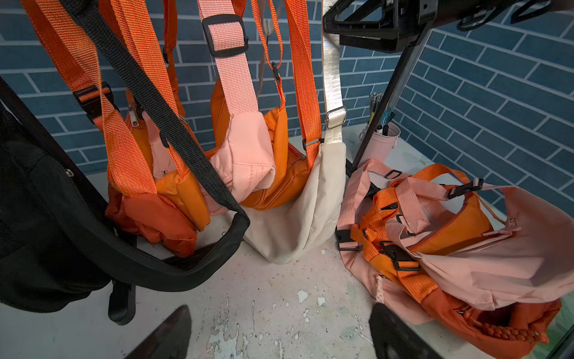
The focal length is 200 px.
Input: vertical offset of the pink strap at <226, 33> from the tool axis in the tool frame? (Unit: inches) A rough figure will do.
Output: Up: 5 inches.
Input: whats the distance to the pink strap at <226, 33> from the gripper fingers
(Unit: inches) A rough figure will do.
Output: 9 inches.
